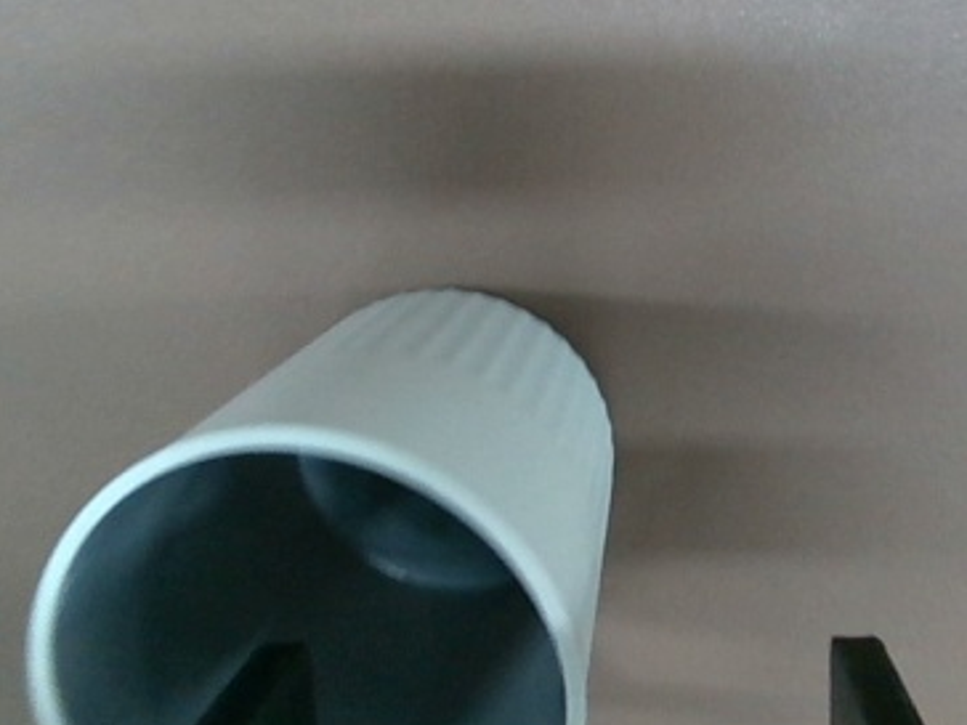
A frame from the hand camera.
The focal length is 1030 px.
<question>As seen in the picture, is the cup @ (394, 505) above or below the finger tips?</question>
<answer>above</answer>
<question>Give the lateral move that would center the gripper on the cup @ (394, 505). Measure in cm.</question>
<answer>left: 4.5 centimetres</answer>
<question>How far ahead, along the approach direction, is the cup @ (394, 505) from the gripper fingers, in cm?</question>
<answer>7.5 centimetres</answer>
